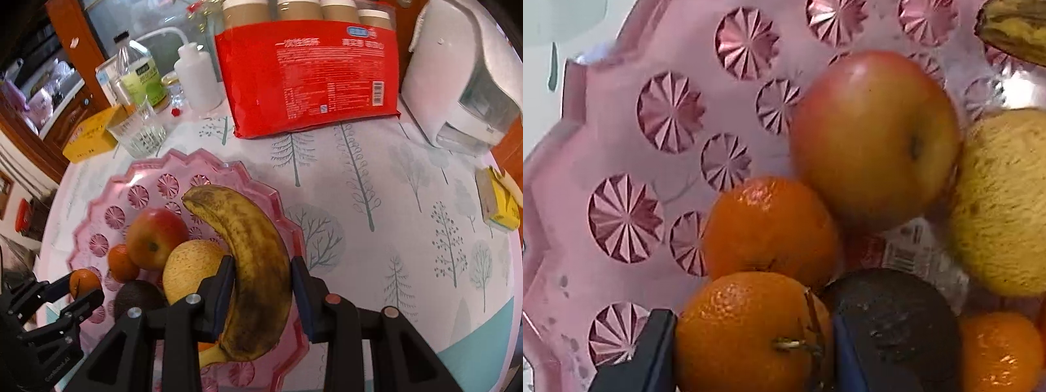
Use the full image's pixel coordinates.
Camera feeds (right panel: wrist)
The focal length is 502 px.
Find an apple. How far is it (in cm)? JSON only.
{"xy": [873, 136], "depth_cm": 15.6}
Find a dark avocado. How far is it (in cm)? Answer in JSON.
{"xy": [902, 323], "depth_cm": 13.9}
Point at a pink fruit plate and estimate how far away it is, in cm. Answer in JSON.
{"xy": [621, 103], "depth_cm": 16.6}
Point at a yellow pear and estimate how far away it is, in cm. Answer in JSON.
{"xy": [1024, 201], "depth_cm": 14.8}
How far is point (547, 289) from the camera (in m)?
0.13
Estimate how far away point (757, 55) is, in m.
0.20
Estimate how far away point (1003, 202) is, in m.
0.15
